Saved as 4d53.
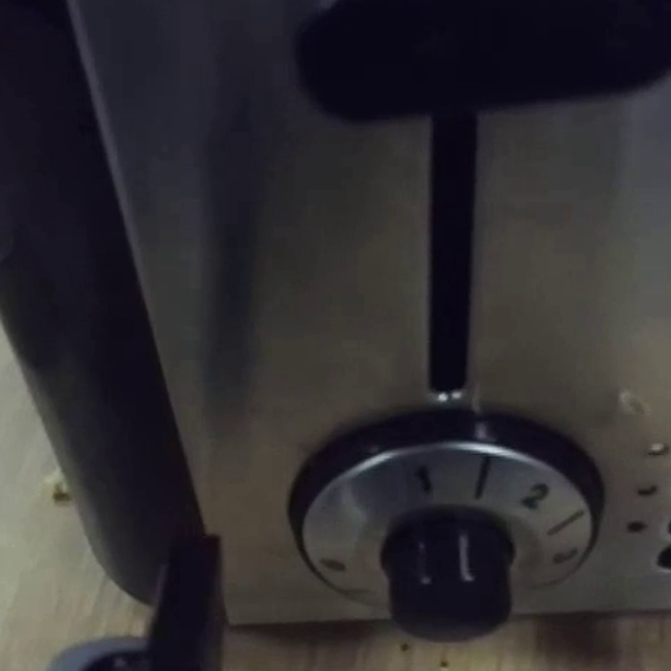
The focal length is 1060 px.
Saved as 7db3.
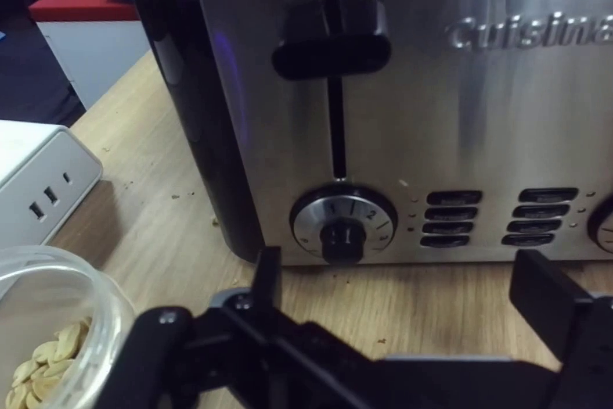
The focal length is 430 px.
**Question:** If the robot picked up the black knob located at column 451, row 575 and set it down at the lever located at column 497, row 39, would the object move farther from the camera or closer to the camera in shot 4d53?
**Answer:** closer

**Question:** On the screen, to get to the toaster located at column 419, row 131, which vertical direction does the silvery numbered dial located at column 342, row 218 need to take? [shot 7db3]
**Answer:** up

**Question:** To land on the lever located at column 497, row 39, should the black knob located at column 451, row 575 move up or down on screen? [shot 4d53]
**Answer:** up

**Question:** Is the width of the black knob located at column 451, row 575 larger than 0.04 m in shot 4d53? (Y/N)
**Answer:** N

